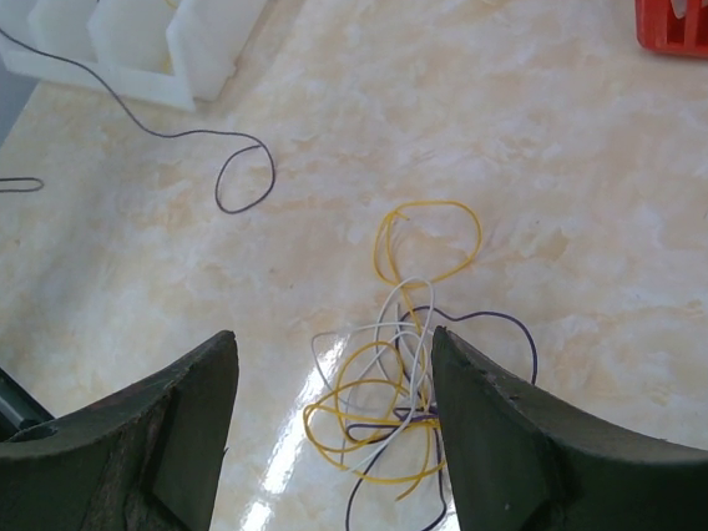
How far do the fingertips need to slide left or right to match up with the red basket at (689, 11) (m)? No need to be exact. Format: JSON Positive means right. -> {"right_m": 0.19}
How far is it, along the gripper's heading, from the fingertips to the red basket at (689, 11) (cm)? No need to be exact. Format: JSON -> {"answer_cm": 19}
